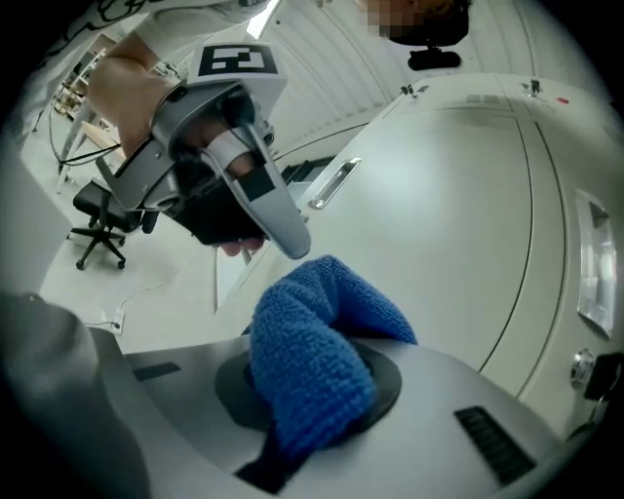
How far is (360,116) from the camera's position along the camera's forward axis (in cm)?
151.8

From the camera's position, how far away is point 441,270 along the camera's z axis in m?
0.081

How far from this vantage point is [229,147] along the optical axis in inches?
2.73

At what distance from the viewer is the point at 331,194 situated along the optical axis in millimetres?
211

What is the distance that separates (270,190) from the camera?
8.3 centimetres

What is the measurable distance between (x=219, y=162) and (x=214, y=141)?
1.3 centimetres

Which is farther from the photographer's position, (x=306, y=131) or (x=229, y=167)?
(x=306, y=131)

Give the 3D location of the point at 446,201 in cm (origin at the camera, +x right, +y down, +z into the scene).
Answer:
(11.1, -4.0, 9.6)

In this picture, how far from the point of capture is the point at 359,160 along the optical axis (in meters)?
0.208

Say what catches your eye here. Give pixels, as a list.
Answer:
- cloth [312, 332]
- door [458, 215]

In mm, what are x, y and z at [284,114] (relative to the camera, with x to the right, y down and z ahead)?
(-581, -2632, 2273)

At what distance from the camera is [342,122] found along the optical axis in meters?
1.784

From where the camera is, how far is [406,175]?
13.5cm

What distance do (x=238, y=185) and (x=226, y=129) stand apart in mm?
37

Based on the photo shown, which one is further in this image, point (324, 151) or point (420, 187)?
point (324, 151)

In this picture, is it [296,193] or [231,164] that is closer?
[231,164]

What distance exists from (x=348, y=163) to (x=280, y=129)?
12.285ft

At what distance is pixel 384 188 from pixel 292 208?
0.378 ft
